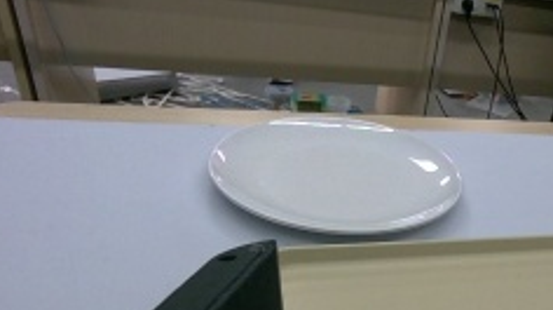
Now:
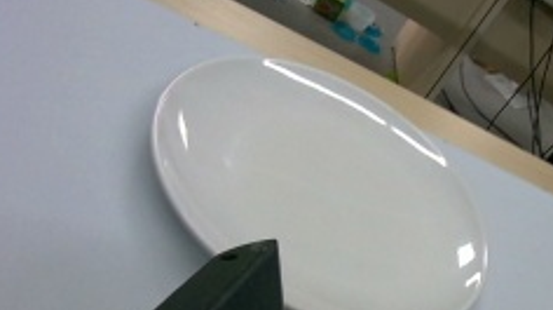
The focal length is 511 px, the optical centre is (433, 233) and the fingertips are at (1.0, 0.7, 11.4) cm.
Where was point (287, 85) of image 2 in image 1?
[287, 130]
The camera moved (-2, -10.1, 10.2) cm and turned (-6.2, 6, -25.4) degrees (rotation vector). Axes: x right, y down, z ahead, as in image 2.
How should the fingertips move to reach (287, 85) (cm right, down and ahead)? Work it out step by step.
Match in image 1: (287, 130)
Lens distortion: small
With the camera's turn undone = (287, 130) rotated by (6.2, -6, 25.4) degrees = (298, -1)
Shift in y = -1 - 85 = -86 px
Pixels from centre = -1 - 233 = -234 px
Depth = (focal length * move down - pixels from centre * move ahead) / shift = (511 * (-10.1) - (-234) * 10.2) / (-86) = (-5161.1 - (-2386.8)) / (-86) = -2774.3 / (-86) = 32.3 cm
Right of the camera = (x - centre x) * depth / focal length = (287 - 433) * 32.3 / 511 = -9.2 cm
Down from the camera = (y - centre y) * depth / focal length = (85 - 233) * 32.3 / 511 = -9.4 cm
Offset = (right, down, depth) - fingertips = (-9.2, -9.4, 32.3) - (1.0, 0.7, 11.4) = (-10.2, -10.1, 20.9) cm
Between the fingers? no
